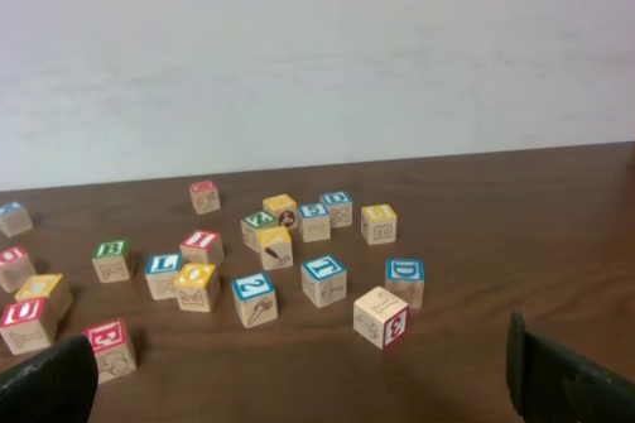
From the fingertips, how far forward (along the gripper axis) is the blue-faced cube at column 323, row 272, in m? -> 0.228 m
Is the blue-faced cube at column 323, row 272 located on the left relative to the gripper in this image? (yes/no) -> no
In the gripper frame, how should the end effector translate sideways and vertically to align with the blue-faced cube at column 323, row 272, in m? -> right 0.019 m / down 0.109 m
